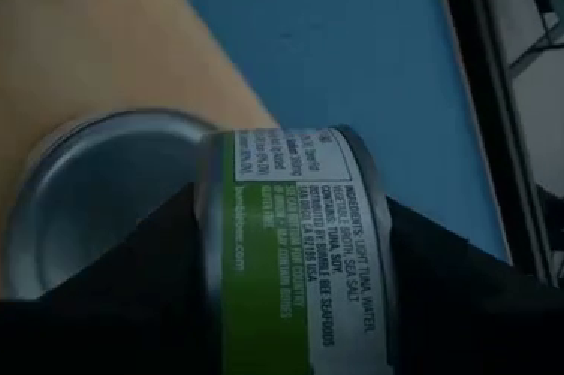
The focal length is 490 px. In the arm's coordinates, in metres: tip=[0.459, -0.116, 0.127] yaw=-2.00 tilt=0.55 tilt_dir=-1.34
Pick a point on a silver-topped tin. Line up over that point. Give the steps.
Silver-topped tin: at (105, 199)
Where the gripper would land: (165, 159)
Error right in the image ~ -0.032 m
Error up in the image ~ -0.006 m
Image right, in the arm's axes = (cos(yaw), sin(yaw)) = (cos(-2.00), sin(-2.00)) = (-0.416, -0.909)
Image up, in the arm's axes = (-sin(yaw), cos(yaw)) = (0.909, -0.416)
Move = error right * image right + error up * image up = -0.032 * (-0.416, -0.909) + (-0.006) * (0.909, -0.416) = (0.008, 0.032) m
Target = tip + move = (0.459, -0.116) + (0.008, 0.032) = (0.467, -0.084) m
Distance to move = sqrt(0.008**2 + 0.032**2) = 0.033 m
Lined up to begin with (within 0.02 m)? 0.033 >= 0.02, so no
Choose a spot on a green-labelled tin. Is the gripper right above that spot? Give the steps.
Green-labelled tin: at (293, 244)
Where the gripper would land: (165, 159)
Error right in the image ~ -0.015 m (as if seen from straight overhead; perspective puts the point's pixel right of the landing spot)
Error up in the image ~ -0.001 m
Image right, in the arm's axes = (cos(yaw), sin(yaw)) = (cos(-2.00), sin(-2.00)) = (-0.416, -0.909)
Image up, in the arm's axes = (-sin(yaw), cos(yaw)) = (0.909, -0.416)
Move = error right * image right + error up * image up = -0.015 * (-0.416, -0.909) + (-0.001) * (0.909, -0.416) = (0.005, 0.014) m
Target = tip + move = (0.459, -0.116) + (0.005, 0.014) = (0.464, -0.102) m
Distance to move = sqrt(0.005**2 + 0.014**2) = 0.015 m
Lined up (within 0.02 m)? 0.015 < 0.02, so yes
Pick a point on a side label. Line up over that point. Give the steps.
Side label: at (295, 206)
Where the gripper would land: (165, 159)
Error right in the image ~ -0.013 m (as if seen from straight overhead; perspective puts the point's pixel right of the landing spot)
Error up in the image ~ 0.004 m
Image right, in the arm's axes = (cos(yaw), sin(yaw)) = (cos(-2.00), sin(-2.00)) = (-0.416, -0.909)
Image up, in the arm's axes = (-sin(yaw), cos(yaw)) = (0.909, -0.416)
Move = error right * image right + error up * image up = -0.013 * (-0.416, -0.909) + 0.004 * (0.909, -0.416) = (0.009, 0.010) m
Target = tip + move = (0.459, -0.116) + (0.009, 0.010) = (0.468, -0.106) m
Distance to move = sqrt(0.009**2 + 0.010**2) = 0.013 m
Lined up to begin with (within 0.02 m)? 0.013 < 0.02, so yes
